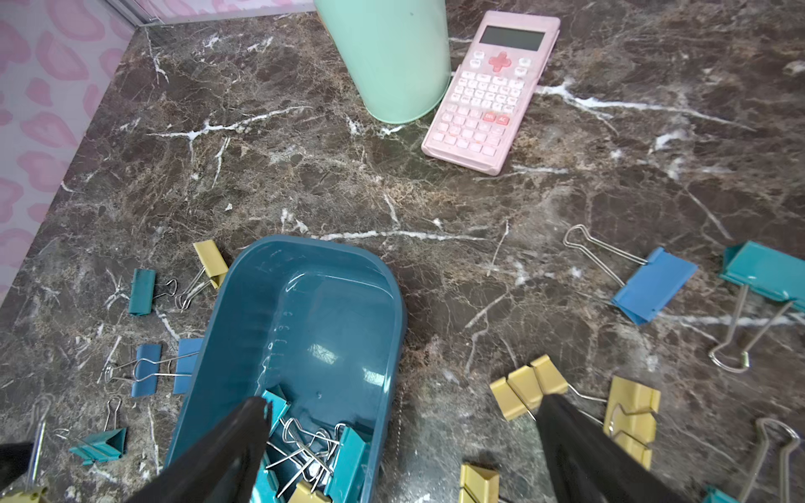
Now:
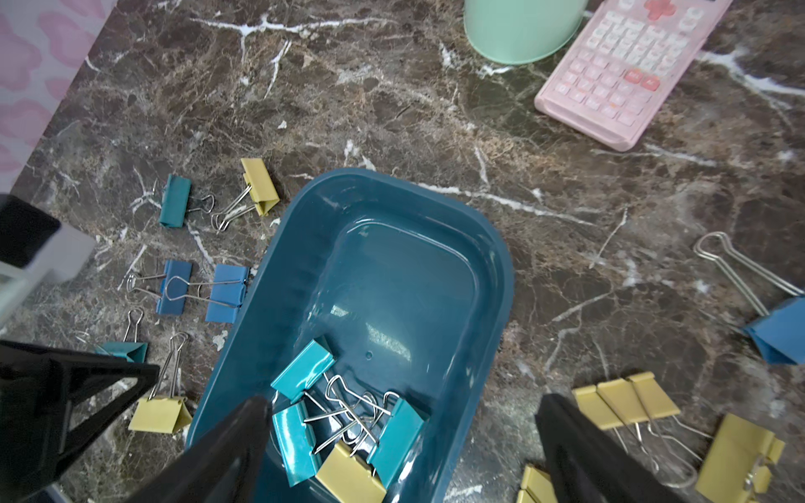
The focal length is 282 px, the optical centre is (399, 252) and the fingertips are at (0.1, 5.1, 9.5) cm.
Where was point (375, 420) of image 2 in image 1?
[329, 454]
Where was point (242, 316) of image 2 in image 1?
[193, 381]
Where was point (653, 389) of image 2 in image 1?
[549, 369]
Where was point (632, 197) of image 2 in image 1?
[510, 210]
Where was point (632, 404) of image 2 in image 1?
[532, 387]
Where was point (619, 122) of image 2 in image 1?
[484, 154]
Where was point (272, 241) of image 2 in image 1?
[214, 312]
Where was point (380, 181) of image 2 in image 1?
[294, 242]
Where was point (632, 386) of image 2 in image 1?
[534, 370]
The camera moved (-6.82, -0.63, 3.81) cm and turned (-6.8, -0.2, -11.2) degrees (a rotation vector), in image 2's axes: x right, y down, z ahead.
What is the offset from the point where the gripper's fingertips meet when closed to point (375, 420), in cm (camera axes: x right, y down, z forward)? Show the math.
In image 1: (329, 454)
Lens distortion: small
With the camera's turn undone = (329, 454) rotated by (6.8, 0.2, 11.2) degrees = (303, 392)
Disparity in x = 303 - 375 = -72 px
Pixels from centre = 303 - 399 = -96 px
Depth = (focal length * move right - pixels from centre * move ahead) / disparity = (282 * (-6.82) - (-96) * 3.81) / (-72) = (-1923.24 - (-365.76)) / (-72) = -1557.48 / (-72) = 21.6 cm
Right of the camera: about -1.9 cm
Down from the camera: about 12.1 cm
Offset = (right, down, depth) - fingertips = (-1.9, 12.1, 21.6) - (0.1, 5.1, 9.5) = (-2.0, 7.0, 12.1) cm
Would closing now pinch that exact spot? no
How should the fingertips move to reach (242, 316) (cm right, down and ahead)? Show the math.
In image 1: (193, 381)
Lens distortion: small
With the camera's turn undone = (193, 381) rotated by (6.8, 0.2, 11.2) degrees = (185, 303)
Disparity in x = 185 - 242 = -57 px
Pixels from centre = 185 - 399 = -214 px
Depth = (focal length * move right - pixels from centre * move ahead) / disparity = (282 * (-6.82) - (-214) * 3.81) / (-57) = (-1923.24 - (-815.34)) / (-57) = -1107.9 / (-57) = 19.4 cm
Right of the camera: about -10.8 cm
Down from the camera: about 4.1 cm
Offset = (right, down, depth) - fingertips = (-10.8, 4.1, 19.4) - (0.1, 5.1, 9.5) = (-10.9, -1.0, 9.9) cm
Would closing now pinch that exact spot? no
